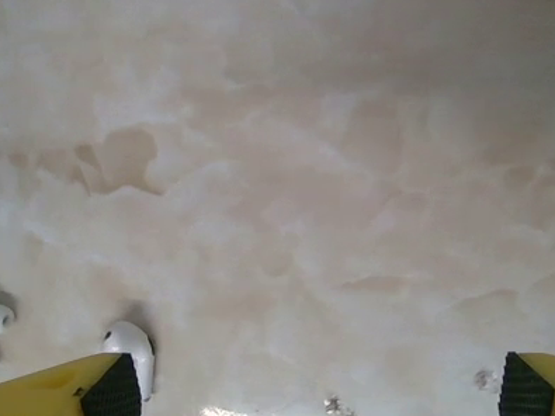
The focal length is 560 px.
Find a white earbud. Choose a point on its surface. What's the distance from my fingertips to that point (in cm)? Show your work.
Where the fingertips would meet: pixel (321, 380), depth ≈ 9.3 cm
White earbud: pixel (125, 338), depth ≈ 21.2 cm
Ahead = object depth - fingertip depth = 21.2 - 9.3 = 11.9 cm
Right of the fingertips ≈ -7.5 cm
Down from the fingertips ≈ 2.9 cm
Total distance = √(ahead² + right² + down²) = √(11.9² + (-7.5)² + 2.9²) = 14.4 cm
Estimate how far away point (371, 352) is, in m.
0.19
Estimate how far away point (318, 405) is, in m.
0.20
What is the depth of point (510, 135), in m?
0.18
